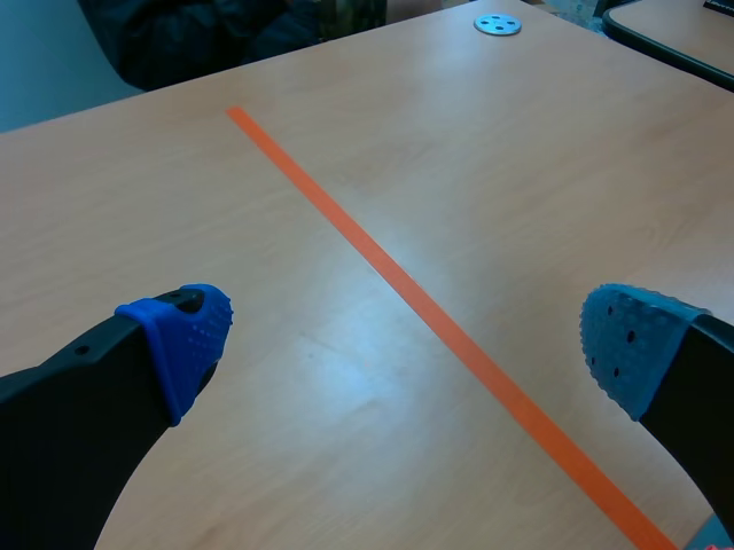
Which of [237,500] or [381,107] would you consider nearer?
[237,500]

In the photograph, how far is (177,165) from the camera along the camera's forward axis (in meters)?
0.475

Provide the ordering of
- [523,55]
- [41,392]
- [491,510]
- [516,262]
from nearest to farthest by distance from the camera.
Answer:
[41,392] → [491,510] → [516,262] → [523,55]

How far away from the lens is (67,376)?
0.070 m

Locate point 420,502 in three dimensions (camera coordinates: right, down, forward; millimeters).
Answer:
(30, 135, 277)

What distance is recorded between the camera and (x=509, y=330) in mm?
358

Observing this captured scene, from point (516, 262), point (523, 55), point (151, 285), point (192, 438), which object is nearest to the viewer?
point (192, 438)

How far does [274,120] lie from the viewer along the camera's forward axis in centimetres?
53.3

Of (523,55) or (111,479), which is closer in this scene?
(111,479)

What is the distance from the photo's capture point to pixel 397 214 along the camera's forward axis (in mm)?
438

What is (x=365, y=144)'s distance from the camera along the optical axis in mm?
510

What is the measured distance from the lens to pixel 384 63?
63.6 centimetres

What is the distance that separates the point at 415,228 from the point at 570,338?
166 mm

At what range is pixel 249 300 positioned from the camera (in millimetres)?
368

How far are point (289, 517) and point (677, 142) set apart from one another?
590 millimetres

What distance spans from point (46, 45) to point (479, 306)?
104.5cm

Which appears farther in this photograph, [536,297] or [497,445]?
[536,297]

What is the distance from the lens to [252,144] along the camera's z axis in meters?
0.502

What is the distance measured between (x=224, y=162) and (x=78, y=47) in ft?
2.429

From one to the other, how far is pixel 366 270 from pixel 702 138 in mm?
472

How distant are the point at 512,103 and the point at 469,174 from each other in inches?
6.74

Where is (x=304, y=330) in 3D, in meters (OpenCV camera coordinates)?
(-0.052, 0.036, 0.352)

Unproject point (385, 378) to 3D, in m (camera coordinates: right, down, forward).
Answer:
(0.011, 0.069, 0.328)
